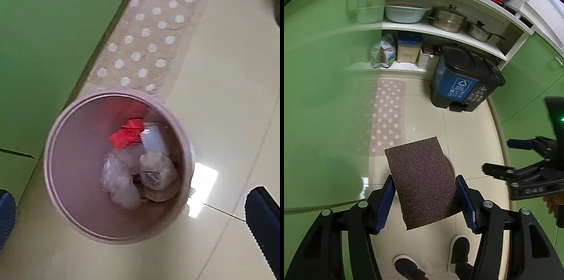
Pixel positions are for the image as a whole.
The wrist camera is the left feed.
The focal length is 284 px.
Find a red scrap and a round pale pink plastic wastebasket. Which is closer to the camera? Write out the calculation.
Red scrap: pixel (126, 133), depth ≈ 52.4 cm
Round pale pink plastic wastebasket: pixel (115, 225), depth ≈ 41.1 cm
Depths: 41.1 < 52.4
Closer: round pale pink plastic wastebasket
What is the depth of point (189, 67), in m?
0.685
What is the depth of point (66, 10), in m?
0.499
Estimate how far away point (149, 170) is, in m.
0.517
